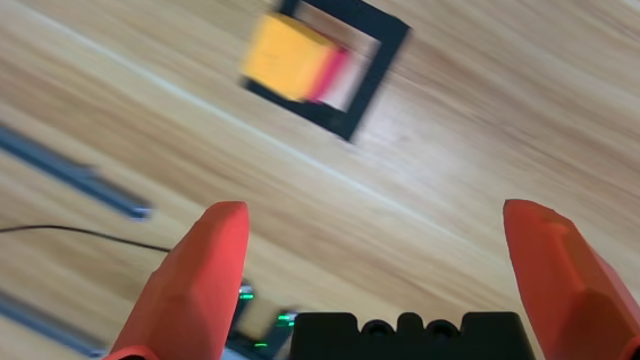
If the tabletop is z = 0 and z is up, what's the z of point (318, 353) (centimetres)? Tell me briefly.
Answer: Measured up from the tabletop, point (318, 353) is at 29.4 cm.
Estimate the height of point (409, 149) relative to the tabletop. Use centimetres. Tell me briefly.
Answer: Relative to the tabletop, the height of point (409, 149) is 0.0 cm.
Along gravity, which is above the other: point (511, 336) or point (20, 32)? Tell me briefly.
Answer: The one that's higher is point (511, 336).
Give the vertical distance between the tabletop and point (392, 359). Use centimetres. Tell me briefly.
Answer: Relative to the tabletop, the height of point (392, 359) is 29.3 cm.
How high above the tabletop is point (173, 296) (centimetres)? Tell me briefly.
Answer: Point (173, 296) is 27.5 cm above the tabletop.
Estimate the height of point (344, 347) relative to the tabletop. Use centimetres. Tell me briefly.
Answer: Measured up from the tabletop, point (344, 347) is at 29.2 cm.
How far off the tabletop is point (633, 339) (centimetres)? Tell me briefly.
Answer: Point (633, 339) is 27.3 cm above the tabletop.
